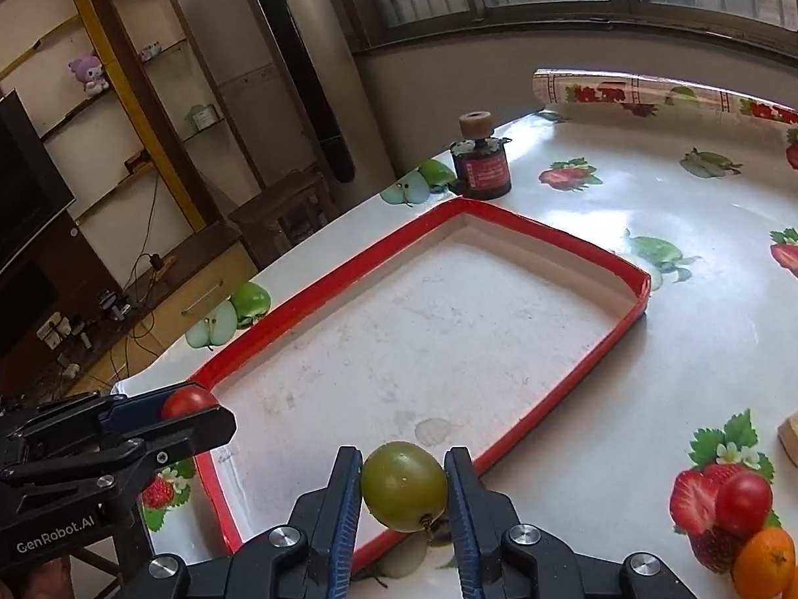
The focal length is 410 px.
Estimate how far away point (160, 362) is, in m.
0.351
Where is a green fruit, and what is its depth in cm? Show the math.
Location: (402, 479)
Endpoints: (373, 516), (433, 457)
Size in pixels = sqrt((433 - 373)^2 + (516 - 457)^2) = 84 px
Real size ≈ 2.4 cm
Depth = focal length * real size / size in pixels = 410 * 2.4 / 84 = 11.7 cm
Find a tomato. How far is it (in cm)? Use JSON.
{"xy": [189, 399], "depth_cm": 17.0}
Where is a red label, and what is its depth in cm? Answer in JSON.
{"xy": [490, 172], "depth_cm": 38.0}
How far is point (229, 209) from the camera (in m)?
1.906
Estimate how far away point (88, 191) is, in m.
1.412
